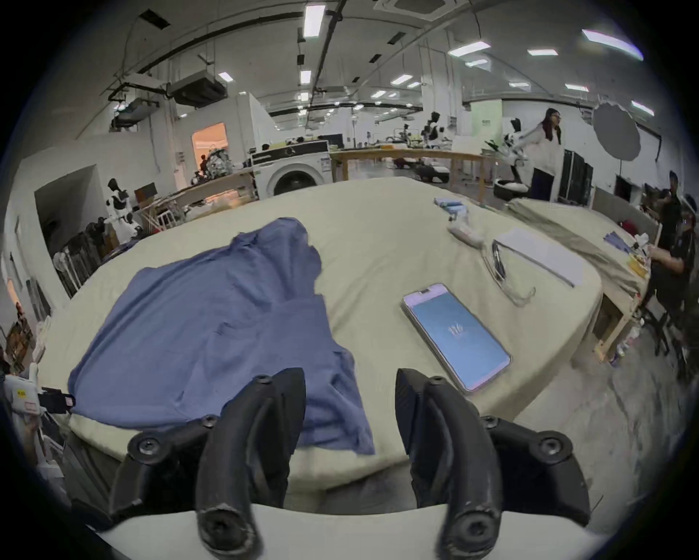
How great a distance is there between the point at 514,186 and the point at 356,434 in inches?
157.64

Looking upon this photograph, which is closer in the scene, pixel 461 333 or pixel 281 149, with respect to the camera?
pixel 461 333

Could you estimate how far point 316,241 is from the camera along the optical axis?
0.464 metres

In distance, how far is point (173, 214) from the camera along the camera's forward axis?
10.770ft

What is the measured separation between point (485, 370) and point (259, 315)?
0.943ft

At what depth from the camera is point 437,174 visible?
3655 mm

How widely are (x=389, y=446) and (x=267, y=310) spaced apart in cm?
22.9

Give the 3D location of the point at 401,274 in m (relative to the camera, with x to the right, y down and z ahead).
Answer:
(0.085, -0.009, 0.329)

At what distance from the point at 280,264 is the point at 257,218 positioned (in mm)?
448

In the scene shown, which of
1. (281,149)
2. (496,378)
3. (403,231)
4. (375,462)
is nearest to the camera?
(375,462)

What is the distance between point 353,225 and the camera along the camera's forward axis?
52.2 centimetres

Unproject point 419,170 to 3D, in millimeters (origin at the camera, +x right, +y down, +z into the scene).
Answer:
(1459, -2277, 3751)

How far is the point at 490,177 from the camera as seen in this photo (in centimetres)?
395.6

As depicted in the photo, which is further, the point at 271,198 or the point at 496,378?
the point at 271,198

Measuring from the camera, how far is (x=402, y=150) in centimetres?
146.4

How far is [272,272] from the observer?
36.1 cm

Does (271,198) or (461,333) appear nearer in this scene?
(461,333)

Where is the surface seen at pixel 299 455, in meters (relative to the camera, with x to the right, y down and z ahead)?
(-0.046, 0.159, 0.140)

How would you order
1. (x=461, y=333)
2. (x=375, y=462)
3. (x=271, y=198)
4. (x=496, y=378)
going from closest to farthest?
1. (x=375, y=462)
2. (x=496, y=378)
3. (x=461, y=333)
4. (x=271, y=198)

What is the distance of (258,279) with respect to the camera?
354mm

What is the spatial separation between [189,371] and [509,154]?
4413mm

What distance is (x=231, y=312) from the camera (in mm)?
288

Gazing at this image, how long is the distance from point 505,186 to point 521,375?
386.5 centimetres
